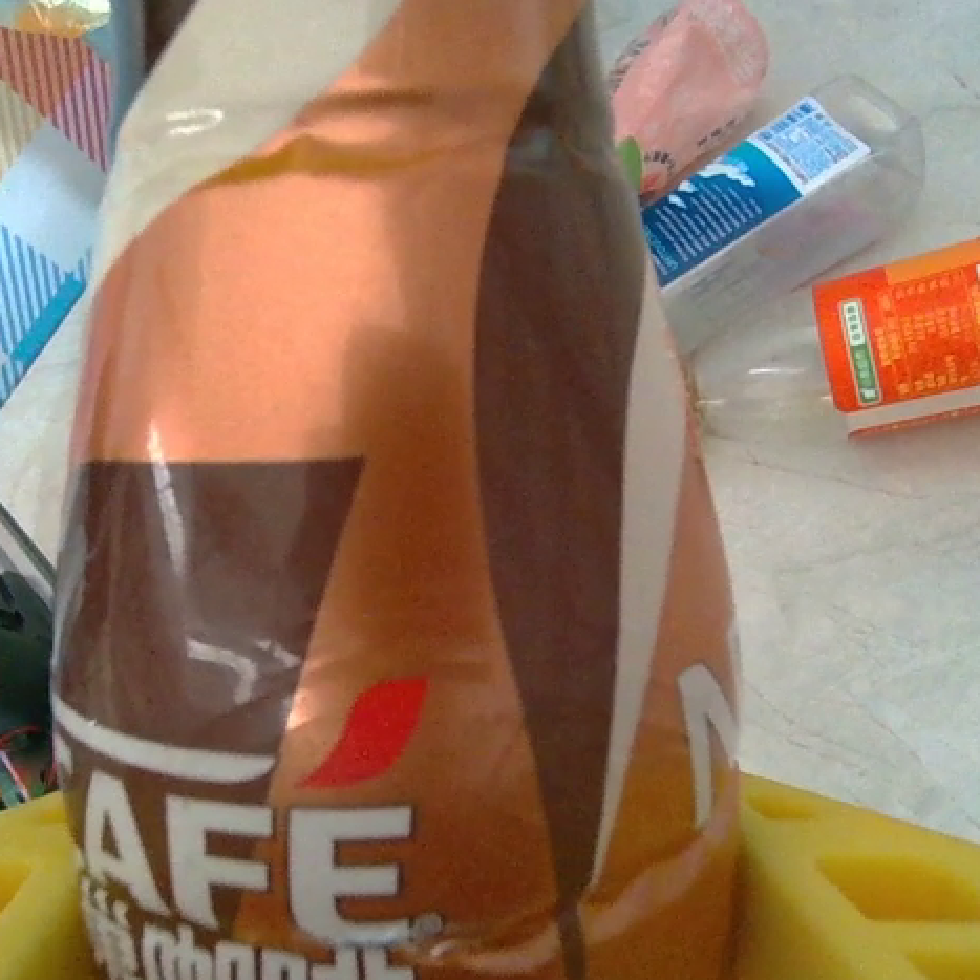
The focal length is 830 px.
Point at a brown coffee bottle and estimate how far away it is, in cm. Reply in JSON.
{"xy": [380, 479], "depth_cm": 5.8}
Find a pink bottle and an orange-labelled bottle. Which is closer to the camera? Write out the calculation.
Pink bottle: at (695, 70), depth ≈ 35.8 cm
Orange-labelled bottle: at (957, 332), depth ≈ 26.1 cm
Compare the depths: 26.1 < 35.8
Closer: orange-labelled bottle
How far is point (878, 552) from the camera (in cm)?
29.9
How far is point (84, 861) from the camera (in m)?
0.065
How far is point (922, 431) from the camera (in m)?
0.307
